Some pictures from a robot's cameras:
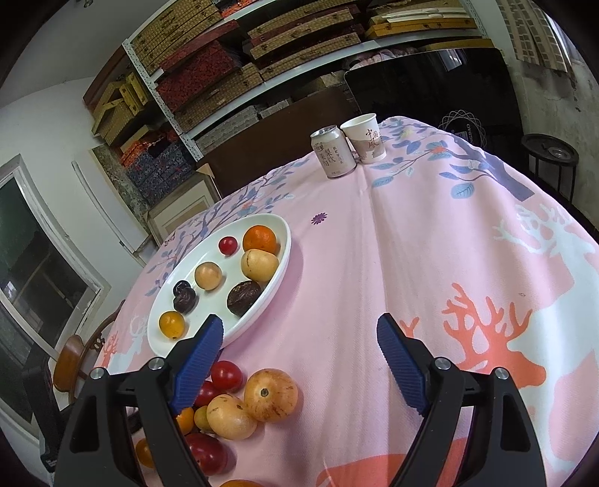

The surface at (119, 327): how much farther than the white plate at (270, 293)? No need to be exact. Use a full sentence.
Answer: In this image, the surface at (119, 327) is behind the white plate at (270, 293) by roughly 7 inches.
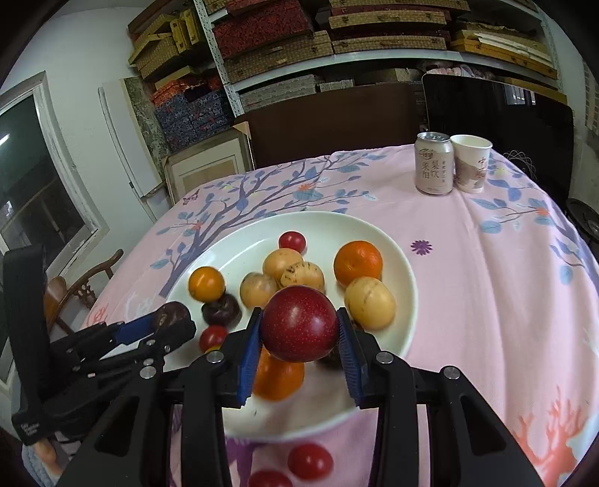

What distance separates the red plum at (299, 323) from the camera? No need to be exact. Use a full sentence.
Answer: In this image, the depth of the red plum at (299, 323) is roughly 4 inches.
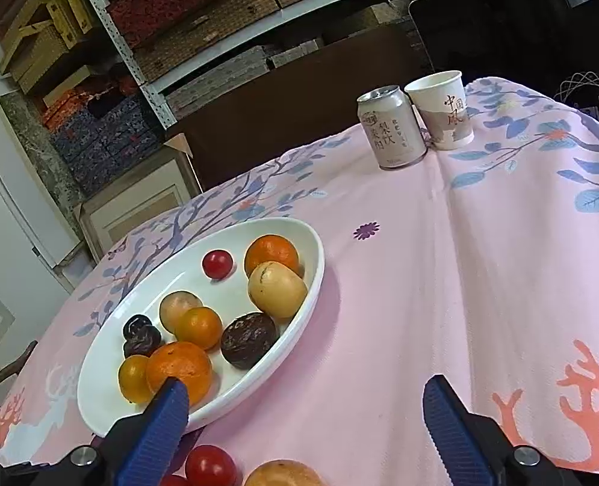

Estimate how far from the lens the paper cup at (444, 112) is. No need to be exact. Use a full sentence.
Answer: The depth of the paper cup at (444, 112) is 15 inches.
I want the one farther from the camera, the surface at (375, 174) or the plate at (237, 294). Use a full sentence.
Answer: In terms of distance to the camera, between the surface at (375, 174) and the plate at (237, 294) the larger belongs to the surface at (375, 174).
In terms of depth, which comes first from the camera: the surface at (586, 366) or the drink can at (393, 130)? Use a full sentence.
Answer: Measured from the camera, the closer of the surface at (586, 366) and the drink can at (393, 130) is the surface at (586, 366).
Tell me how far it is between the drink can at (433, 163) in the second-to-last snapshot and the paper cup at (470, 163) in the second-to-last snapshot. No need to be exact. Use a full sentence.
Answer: Taking depth into account, the drink can at (433, 163) in the second-to-last snapshot and the paper cup at (470, 163) in the second-to-last snapshot are 3 inches apart.
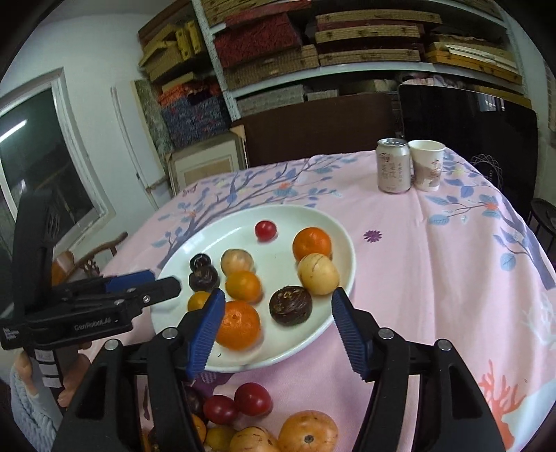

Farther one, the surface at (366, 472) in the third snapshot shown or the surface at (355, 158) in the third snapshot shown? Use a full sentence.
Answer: Out of the surface at (366, 472) in the third snapshot shown and the surface at (355, 158) in the third snapshot shown, the one further from the camera is the surface at (355, 158) in the third snapshot shown.
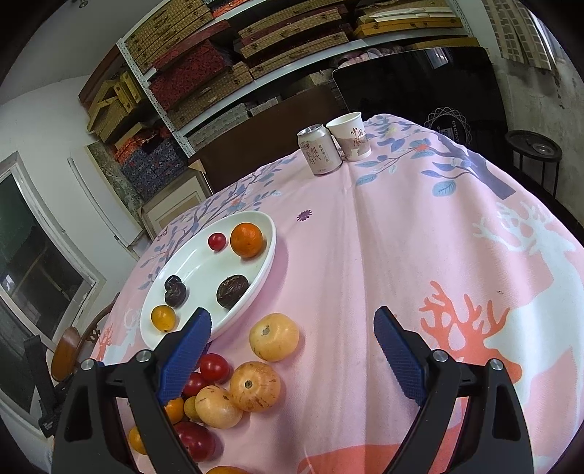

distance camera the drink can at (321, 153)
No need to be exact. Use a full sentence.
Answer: Seen from the camera, the drink can at (321, 153) lies at a depth of 15 inches.
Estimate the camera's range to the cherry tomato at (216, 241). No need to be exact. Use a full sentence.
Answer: The cherry tomato at (216, 241) is at a depth of 14 inches.
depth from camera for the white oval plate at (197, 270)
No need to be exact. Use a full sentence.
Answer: Measured from the camera, the white oval plate at (197, 270) is 14 inches away.
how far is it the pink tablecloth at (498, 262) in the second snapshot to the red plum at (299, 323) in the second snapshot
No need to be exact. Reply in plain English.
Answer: Straight-line distance, the pink tablecloth at (498, 262) in the second snapshot to the red plum at (299, 323) in the second snapshot: 9 inches.
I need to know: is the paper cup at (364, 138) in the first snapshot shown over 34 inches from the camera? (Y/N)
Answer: N.
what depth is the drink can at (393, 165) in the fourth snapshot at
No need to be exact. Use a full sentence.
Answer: The picture puts the drink can at (393, 165) in the fourth snapshot at a depth of 12 inches.
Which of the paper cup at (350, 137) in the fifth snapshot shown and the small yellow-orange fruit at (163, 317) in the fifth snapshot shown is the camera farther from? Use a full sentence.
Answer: Of the paper cup at (350, 137) in the fifth snapshot shown and the small yellow-orange fruit at (163, 317) in the fifth snapshot shown, the one with the larger depth is the paper cup.
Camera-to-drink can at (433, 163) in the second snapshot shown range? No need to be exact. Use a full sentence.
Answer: The distance between the lens and the drink can at (433, 163) in the second snapshot shown is 11 inches.
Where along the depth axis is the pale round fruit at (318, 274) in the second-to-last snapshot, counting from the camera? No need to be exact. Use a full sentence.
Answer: The pale round fruit at (318, 274) in the second-to-last snapshot is at a depth of 7 inches.
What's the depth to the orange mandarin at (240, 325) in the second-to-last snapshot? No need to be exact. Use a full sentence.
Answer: The orange mandarin at (240, 325) in the second-to-last snapshot sits 7 inches from the camera.
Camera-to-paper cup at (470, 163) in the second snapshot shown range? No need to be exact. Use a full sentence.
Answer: Relative to the camera, the paper cup at (470, 163) in the second snapshot shown sits at a depth of 10 inches.
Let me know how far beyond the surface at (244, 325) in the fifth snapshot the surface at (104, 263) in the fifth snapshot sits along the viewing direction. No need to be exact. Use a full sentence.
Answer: How much farther the surface at (104, 263) in the fifth snapshot is than the surface at (244, 325) in the fifth snapshot from the camera: 33 inches.
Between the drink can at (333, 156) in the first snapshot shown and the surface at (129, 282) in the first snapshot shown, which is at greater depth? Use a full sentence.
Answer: Given the drink can at (333, 156) in the first snapshot shown and the surface at (129, 282) in the first snapshot shown, the farther one from the lens is the surface at (129, 282) in the first snapshot shown.
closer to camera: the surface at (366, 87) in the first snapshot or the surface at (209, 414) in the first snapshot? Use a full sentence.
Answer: From the camera's viewpoint, the closer of the surface at (366, 87) in the first snapshot and the surface at (209, 414) in the first snapshot is the surface at (209, 414) in the first snapshot.
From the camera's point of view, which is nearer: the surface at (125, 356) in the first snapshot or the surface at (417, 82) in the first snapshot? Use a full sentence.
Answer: Measured from the camera, the closer of the surface at (125, 356) in the first snapshot and the surface at (417, 82) in the first snapshot is the surface at (125, 356) in the first snapshot.
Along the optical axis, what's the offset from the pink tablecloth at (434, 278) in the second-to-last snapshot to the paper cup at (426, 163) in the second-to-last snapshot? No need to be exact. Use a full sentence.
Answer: The paper cup at (426, 163) in the second-to-last snapshot is farther from the camera than the pink tablecloth at (434, 278) in the second-to-last snapshot by 4 inches.
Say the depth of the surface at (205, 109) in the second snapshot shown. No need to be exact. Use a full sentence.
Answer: The range from the camera to the surface at (205, 109) in the second snapshot shown is 42 inches.
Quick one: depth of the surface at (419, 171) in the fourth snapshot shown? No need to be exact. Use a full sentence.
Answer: Judging by eye, the surface at (419, 171) in the fourth snapshot shown is 12 inches from the camera.
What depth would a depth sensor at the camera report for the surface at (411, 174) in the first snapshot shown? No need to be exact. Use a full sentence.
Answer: Judging by eye, the surface at (411, 174) in the first snapshot shown is 11 inches from the camera.
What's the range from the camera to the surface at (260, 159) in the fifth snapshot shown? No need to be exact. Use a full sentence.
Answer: The camera depth at the surface at (260, 159) in the fifth snapshot shown is 45 inches.
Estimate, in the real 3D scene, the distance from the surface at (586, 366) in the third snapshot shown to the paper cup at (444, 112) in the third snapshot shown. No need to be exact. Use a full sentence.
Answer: Taking depth into account, the surface at (586, 366) in the third snapshot shown and the paper cup at (444, 112) in the third snapshot shown are 13 inches apart.
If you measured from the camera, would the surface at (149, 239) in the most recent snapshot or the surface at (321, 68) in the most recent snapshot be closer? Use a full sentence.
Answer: Between the surface at (321, 68) in the most recent snapshot and the surface at (149, 239) in the most recent snapshot, the nearer to the camera turns out to be the surface at (321, 68) in the most recent snapshot.
